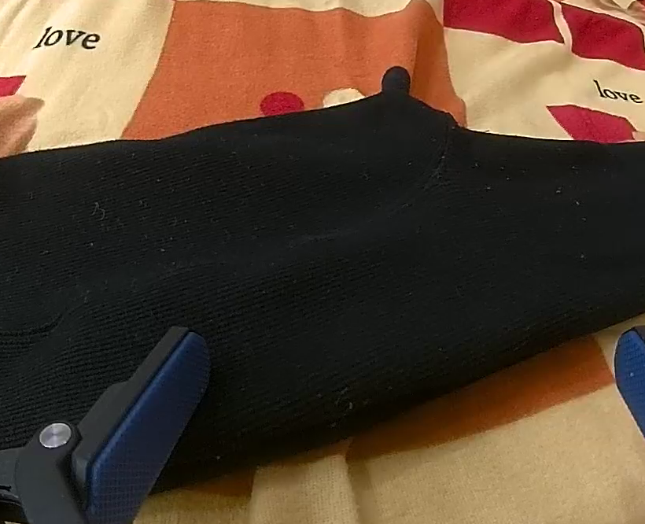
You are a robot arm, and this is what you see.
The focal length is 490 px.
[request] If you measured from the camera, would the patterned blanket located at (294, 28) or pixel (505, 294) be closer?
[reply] pixel (505, 294)
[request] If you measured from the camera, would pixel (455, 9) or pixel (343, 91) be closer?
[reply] pixel (343, 91)
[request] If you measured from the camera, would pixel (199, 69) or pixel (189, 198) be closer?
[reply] pixel (189, 198)
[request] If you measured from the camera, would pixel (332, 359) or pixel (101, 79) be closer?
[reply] pixel (332, 359)
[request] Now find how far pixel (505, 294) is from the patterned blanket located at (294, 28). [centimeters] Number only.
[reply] 25.1
